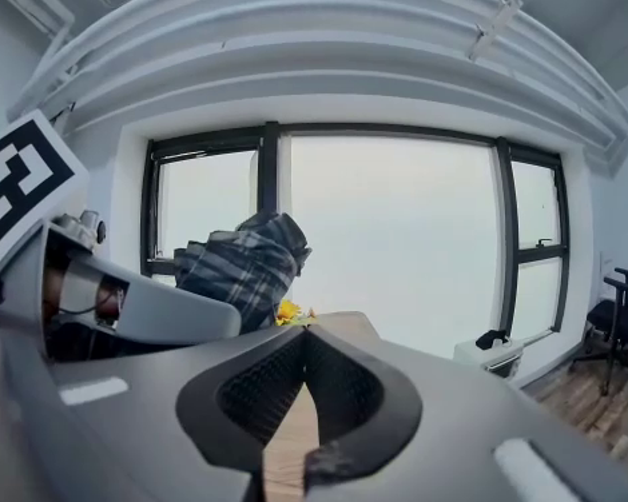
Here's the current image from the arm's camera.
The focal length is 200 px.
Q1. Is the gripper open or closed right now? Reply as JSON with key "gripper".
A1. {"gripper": "closed"}

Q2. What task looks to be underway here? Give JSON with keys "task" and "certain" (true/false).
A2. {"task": "possibly handling the plaid fabric item near the table, but nothing is clearly being gripped", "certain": false}

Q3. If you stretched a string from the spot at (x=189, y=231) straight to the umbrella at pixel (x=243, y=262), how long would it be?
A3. 1321 millimetres

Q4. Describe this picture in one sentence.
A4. A fisheye view over a gripper's dark fingers shows a wooden tabletop with a dark plaid fabric item and something yellow near it, in a white room with large dark-framed windows, pipes overhead and an office chair at the right.

